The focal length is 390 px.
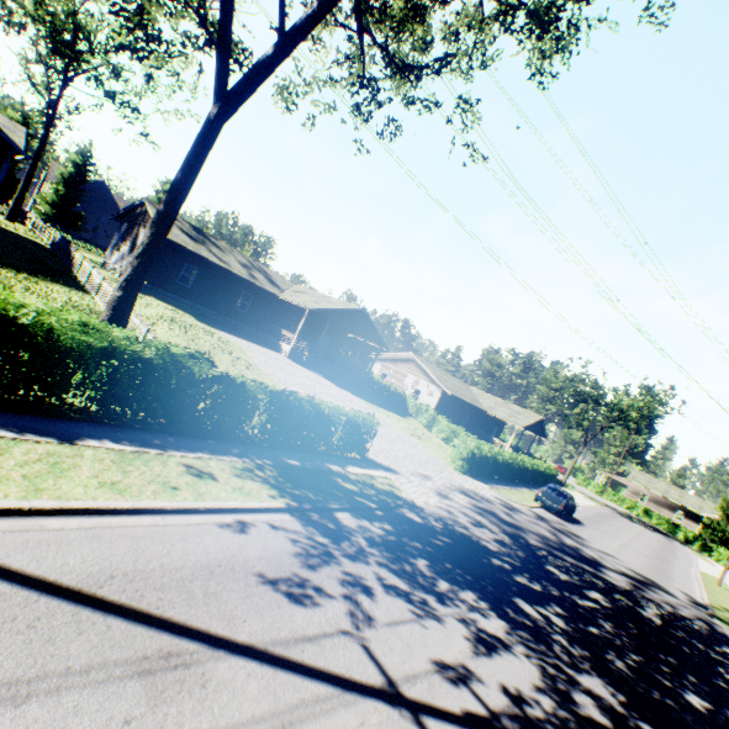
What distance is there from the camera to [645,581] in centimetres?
1909

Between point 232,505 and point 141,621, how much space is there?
11.0 ft

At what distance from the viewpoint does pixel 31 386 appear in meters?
7.91

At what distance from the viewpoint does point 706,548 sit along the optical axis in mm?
46055

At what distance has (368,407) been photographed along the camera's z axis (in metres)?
29.6

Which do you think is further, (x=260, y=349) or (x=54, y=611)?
(x=260, y=349)

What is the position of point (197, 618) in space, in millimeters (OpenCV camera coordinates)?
(-2157, 3295, 5117)

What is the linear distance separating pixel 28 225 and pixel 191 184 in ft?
131

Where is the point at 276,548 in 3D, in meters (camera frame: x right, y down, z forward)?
(-1.67, 3.50, 7.51)

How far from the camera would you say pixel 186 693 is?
4133 mm

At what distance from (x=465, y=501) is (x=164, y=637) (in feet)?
50.3

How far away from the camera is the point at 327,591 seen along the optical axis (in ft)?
22.7

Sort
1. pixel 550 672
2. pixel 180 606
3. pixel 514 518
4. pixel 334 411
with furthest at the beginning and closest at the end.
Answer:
pixel 514 518 > pixel 334 411 > pixel 550 672 > pixel 180 606

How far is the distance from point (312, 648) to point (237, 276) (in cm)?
2970

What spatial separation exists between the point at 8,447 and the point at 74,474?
1.14 m

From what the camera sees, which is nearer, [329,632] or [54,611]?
[54,611]

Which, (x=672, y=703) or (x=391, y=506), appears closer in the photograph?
(x=672, y=703)

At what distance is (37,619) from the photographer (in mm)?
4171

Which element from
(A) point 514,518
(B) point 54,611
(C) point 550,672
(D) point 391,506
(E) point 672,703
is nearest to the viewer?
(B) point 54,611

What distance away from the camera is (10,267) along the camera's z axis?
16.4 m

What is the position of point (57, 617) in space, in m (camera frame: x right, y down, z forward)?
(-3.34, 2.75, 4.29)

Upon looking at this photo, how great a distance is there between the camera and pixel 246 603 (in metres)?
5.75

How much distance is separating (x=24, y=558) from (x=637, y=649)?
13.9 m
